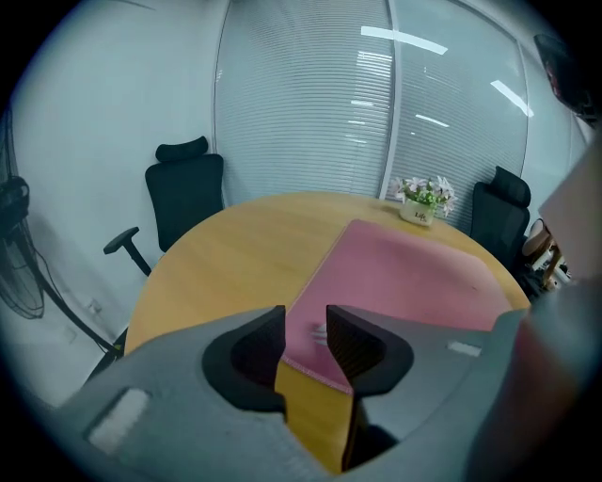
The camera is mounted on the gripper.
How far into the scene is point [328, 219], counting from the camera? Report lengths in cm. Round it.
42
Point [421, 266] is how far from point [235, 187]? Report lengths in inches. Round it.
44
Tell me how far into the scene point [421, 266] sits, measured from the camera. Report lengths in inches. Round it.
9
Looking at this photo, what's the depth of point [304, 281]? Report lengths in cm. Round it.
21
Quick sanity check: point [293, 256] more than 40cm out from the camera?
No.
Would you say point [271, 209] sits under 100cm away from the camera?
Yes.
